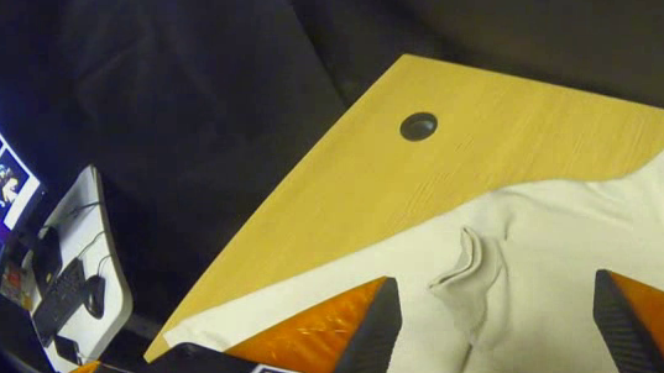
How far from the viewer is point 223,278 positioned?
55.8 cm

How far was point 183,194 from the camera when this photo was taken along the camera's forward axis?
0.938 metres

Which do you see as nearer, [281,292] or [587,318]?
[587,318]

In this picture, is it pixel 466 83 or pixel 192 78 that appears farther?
pixel 192 78

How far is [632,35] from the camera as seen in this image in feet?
1.092

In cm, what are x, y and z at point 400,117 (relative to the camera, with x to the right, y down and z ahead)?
(10.3, -11.8, 58.8)

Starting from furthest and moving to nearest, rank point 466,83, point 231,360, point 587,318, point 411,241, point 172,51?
point 172,51 > point 466,83 > point 411,241 > point 587,318 > point 231,360

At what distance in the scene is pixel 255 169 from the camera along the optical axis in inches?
38.62

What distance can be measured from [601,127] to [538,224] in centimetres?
18.0

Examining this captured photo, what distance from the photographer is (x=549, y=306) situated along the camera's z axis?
1.061ft

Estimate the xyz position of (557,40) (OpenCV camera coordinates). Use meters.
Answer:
(0.290, -0.220, 0.427)

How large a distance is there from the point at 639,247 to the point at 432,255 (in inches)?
8.67

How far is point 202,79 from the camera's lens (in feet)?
2.706

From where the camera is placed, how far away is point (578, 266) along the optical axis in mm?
328

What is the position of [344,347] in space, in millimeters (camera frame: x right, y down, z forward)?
(-1, 54, 110)

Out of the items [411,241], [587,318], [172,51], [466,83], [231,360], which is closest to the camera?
[231,360]

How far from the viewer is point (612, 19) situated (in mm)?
337

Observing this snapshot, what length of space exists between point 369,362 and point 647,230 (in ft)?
1.142

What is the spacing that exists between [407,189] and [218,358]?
42.8 centimetres

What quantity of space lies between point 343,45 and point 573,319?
0.670 m

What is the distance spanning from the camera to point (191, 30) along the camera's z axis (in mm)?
749

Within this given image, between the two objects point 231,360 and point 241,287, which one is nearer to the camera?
point 231,360

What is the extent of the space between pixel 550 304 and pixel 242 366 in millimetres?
330
